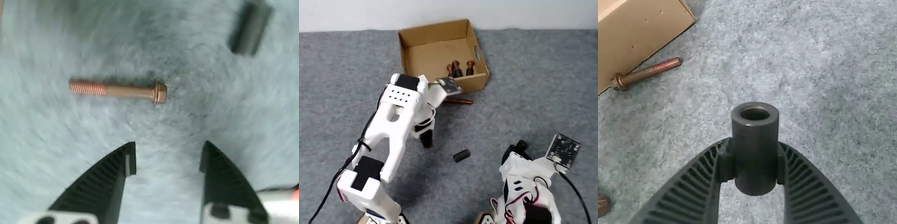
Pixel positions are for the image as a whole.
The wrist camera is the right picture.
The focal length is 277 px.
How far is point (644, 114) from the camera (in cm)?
28.0
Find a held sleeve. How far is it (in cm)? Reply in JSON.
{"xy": [754, 132], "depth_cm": 10.9}
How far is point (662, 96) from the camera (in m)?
0.283
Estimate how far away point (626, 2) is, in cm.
24.8
